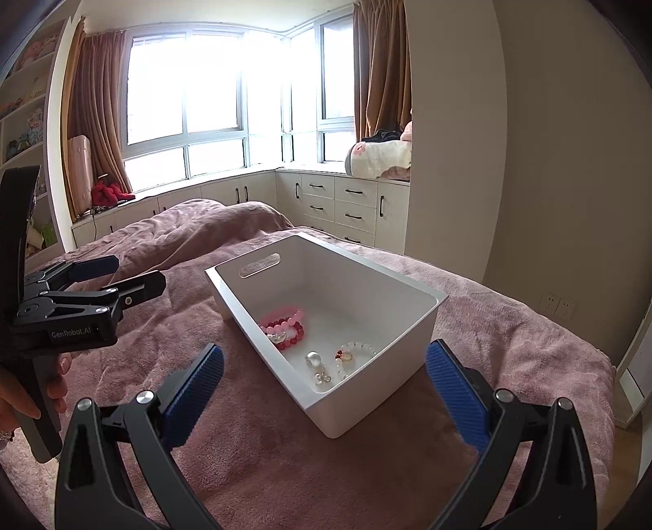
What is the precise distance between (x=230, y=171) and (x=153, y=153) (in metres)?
0.824

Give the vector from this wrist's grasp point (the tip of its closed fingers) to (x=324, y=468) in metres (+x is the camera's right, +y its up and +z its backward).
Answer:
(-0.002, -0.151, -0.054)

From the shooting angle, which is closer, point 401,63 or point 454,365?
point 454,365

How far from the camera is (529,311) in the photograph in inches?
13.43

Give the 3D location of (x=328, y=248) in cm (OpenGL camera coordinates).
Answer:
(0.4, 3.4, -37.5)

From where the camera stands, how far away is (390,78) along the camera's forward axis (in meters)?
1.417

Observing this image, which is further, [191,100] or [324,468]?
[191,100]

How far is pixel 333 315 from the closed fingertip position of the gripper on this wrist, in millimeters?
267

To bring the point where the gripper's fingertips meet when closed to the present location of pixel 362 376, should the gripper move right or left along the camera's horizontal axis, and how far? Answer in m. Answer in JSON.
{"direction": "right", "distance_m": 0.028}

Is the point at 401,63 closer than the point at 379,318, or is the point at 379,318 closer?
the point at 379,318

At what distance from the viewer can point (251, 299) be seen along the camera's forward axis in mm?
426

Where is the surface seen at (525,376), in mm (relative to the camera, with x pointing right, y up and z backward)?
(268, -141, -234)

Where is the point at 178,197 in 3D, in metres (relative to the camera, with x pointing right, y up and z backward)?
(-1.101, 0.548, -1.582)

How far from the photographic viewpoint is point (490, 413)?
0.194 ft

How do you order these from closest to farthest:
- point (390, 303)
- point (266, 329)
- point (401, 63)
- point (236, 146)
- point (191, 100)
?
point (390, 303) < point (266, 329) < point (401, 63) < point (191, 100) < point (236, 146)

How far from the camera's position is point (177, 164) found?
6.483 ft

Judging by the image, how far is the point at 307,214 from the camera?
6.575 feet

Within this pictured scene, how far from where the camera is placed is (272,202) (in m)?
2.202

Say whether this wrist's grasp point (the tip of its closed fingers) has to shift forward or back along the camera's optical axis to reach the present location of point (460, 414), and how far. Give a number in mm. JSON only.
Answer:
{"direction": "back", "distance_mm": 57}

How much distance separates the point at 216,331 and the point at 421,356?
1.004 feet

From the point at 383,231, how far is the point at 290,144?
1937mm

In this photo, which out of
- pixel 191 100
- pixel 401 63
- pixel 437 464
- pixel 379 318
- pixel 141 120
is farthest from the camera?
pixel 191 100

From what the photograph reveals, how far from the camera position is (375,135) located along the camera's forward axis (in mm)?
1405

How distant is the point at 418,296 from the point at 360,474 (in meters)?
0.195

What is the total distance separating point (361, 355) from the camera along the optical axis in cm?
31.5

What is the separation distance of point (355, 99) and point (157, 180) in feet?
6.397

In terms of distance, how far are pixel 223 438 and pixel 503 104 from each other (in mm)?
1083
